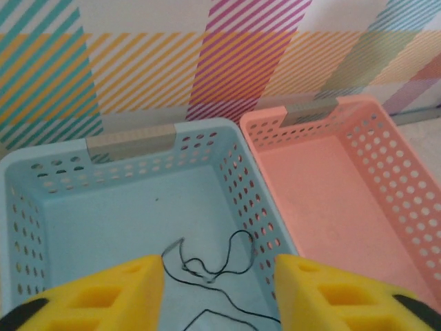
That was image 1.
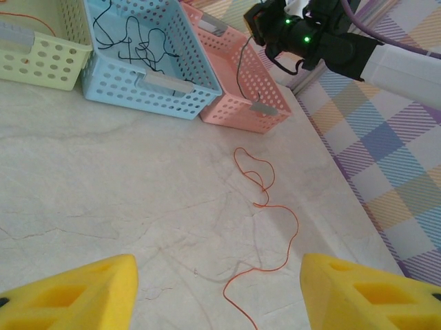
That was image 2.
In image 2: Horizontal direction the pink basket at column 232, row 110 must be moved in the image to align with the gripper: left.
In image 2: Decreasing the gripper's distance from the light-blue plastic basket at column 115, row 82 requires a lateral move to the left.
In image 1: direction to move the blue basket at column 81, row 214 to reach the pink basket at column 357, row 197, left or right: right
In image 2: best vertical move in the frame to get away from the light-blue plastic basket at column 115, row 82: down
